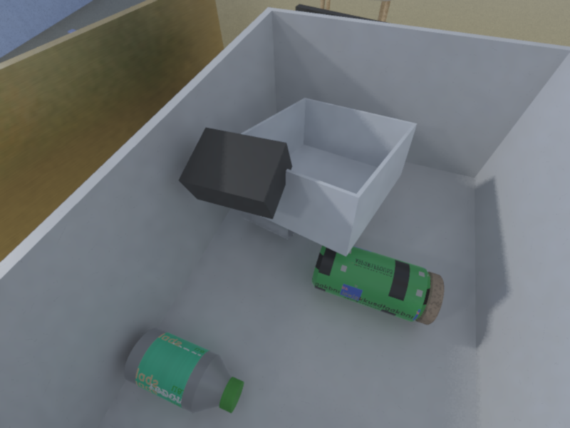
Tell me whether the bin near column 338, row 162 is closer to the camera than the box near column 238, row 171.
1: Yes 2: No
2
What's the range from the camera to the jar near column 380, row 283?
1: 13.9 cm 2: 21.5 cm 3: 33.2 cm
3
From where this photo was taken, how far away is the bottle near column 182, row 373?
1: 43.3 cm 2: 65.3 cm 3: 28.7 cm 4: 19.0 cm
3
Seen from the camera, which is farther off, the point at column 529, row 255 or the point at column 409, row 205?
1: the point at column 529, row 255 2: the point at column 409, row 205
2
